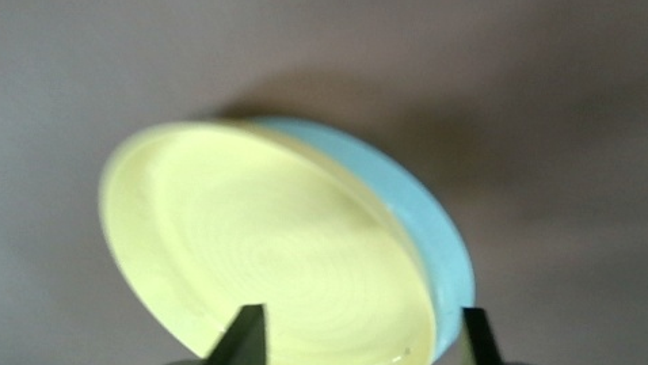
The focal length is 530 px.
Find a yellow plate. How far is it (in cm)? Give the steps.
Location: (224, 219)
Edges: (106, 167), (433, 353)
Size in pixels = sqrt((433 - 106)**2 + (353 - 167)**2) = 376 px
Real size ~ 18.2 cm
Depth = focal length * real size / size in pixels = 530 * 18.2 / 376 = 25.7 cm
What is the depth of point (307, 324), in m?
0.300
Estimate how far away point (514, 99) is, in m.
0.212
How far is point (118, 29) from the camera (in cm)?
25.9
